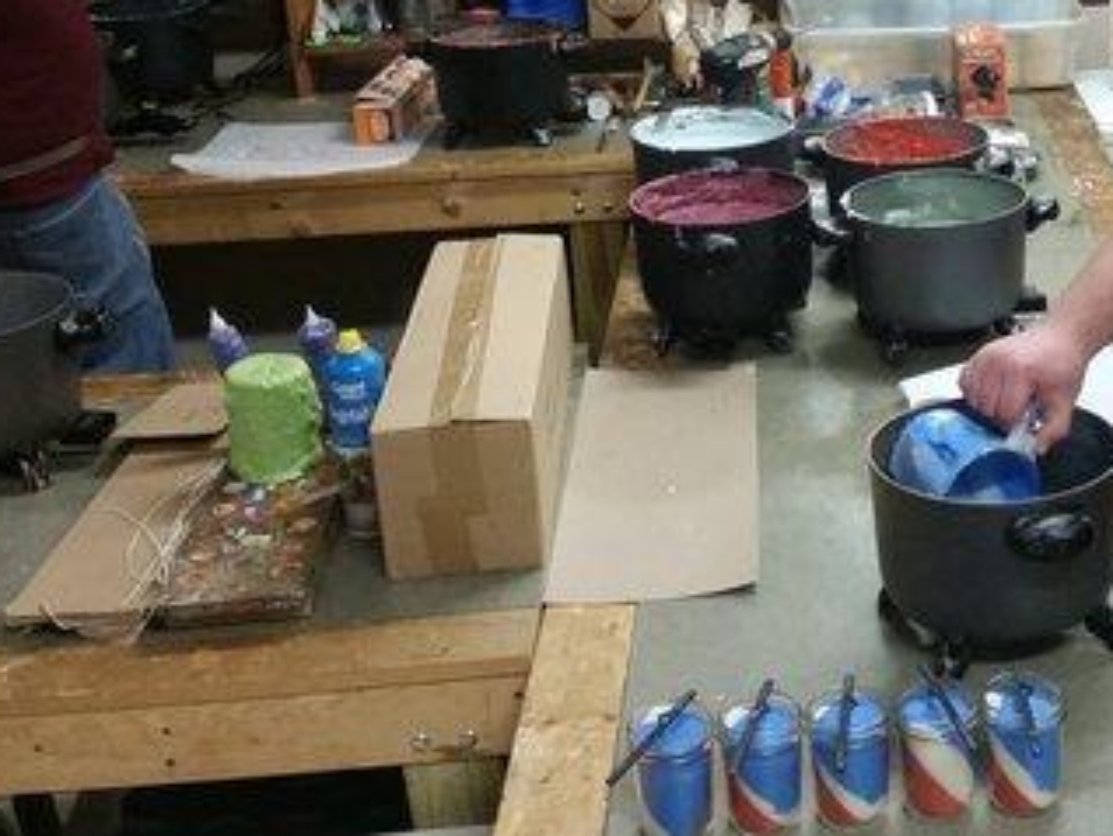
(1) Is pixel (x=537, y=103) further back in the scene than the blue cleaning bottle located at (x=351, y=424)? Return a boolean.
Solution: True
(2) Does the gap between the lens and the blue plastic pitcher located at (x=964, y=456) exceed 1 m? Return a boolean.
Solution: True
(3) Find the depth of the black metal pot on burner located at (x=1002, y=550).
Solution: 2.45 m
(4) What distance separates the cardboard box located at (x=477, y=411) from the camera?
Solution: 2.72 m
(5) Less than 1.8 m between the lens and pixel (x=659, y=428)? Return a boolean.
Solution: False
(6) If I'm looking through this camera, how far away is pixel (x=12, y=358)?
Solution: 2.94 m
(7) How far is the cardboard box located at (x=477, y=411) located from the blue cleaning bottle located at (x=351, y=424)?
Solution: 0.22 m
(8) The black metal pot on burner located at (x=1002, y=550) to the blue plastic pitcher located at (x=964, y=456), how far?
Solution: 0.15 m
